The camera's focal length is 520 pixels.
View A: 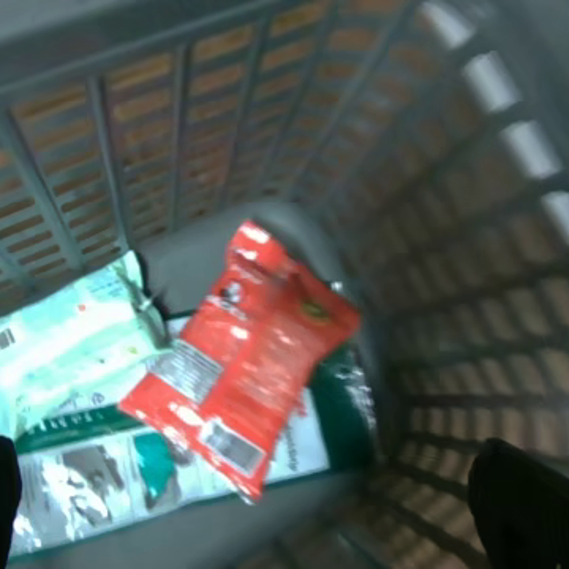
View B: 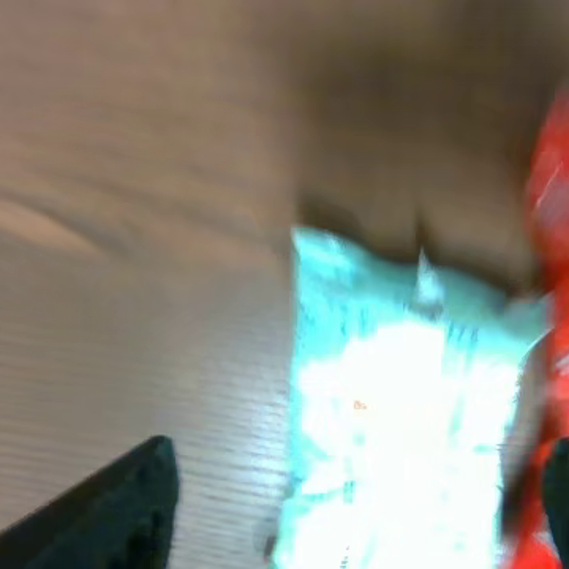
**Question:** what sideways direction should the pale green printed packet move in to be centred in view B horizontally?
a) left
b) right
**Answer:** a

